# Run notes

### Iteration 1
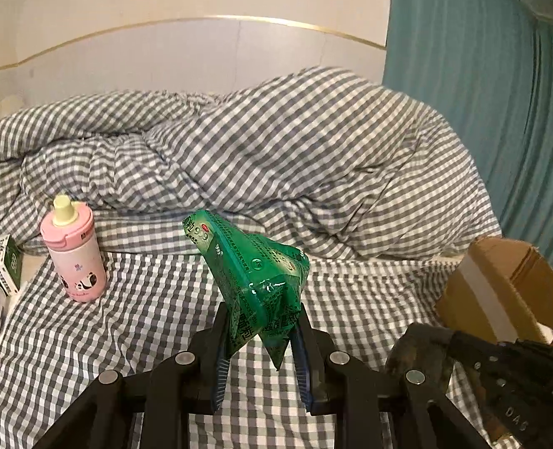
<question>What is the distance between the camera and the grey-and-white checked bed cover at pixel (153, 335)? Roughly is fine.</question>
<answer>277 millimetres</answer>
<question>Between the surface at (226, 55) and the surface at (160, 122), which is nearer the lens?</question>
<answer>the surface at (160, 122)</answer>
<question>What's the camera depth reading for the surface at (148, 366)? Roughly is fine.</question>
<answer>232 millimetres</answer>

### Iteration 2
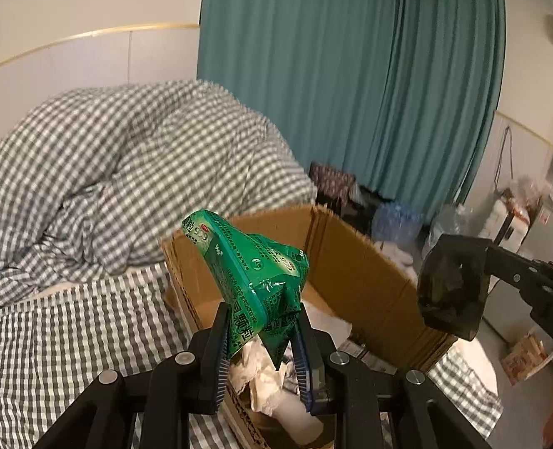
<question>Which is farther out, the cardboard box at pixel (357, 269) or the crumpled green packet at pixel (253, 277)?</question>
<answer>the cardboard box</answer>
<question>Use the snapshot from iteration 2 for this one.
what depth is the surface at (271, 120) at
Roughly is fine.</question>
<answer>1517 millimetres</answer>

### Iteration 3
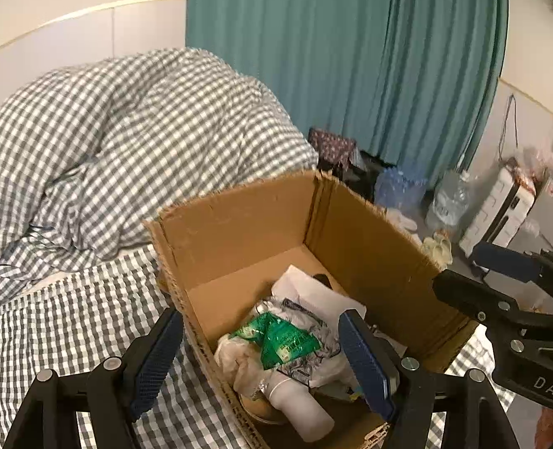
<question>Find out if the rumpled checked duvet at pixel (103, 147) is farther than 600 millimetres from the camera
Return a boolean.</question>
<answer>false</answer>
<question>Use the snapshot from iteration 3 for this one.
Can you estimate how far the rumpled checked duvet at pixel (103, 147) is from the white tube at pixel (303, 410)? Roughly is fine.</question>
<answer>435 millimetres</answer>
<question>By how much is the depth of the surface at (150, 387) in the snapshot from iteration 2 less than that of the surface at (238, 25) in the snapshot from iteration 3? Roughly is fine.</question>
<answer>972 millimetres</answer>
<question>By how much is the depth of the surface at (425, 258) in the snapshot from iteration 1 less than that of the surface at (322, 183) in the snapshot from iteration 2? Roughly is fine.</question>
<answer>1475 millimetres</answer>
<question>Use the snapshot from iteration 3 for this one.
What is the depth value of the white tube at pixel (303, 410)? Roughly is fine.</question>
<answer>185 millimetres</answer>
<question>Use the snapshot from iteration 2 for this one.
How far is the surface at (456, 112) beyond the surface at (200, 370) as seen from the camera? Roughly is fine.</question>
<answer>1379 millimetres</answer>
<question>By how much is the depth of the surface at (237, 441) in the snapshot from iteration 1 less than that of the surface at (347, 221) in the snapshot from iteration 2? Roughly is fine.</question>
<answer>1575 millimetres</answer>
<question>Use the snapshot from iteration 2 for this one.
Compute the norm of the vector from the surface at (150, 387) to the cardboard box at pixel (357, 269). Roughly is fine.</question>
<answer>311 millimetres</answer>
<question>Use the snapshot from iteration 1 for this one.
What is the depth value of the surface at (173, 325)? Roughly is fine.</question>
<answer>298 millimetres</answer>
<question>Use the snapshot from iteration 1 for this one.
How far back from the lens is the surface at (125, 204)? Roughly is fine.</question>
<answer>348 millimetres</answer>
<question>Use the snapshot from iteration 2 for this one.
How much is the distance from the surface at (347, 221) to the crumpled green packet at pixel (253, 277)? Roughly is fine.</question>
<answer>1739 millimetres</answer>
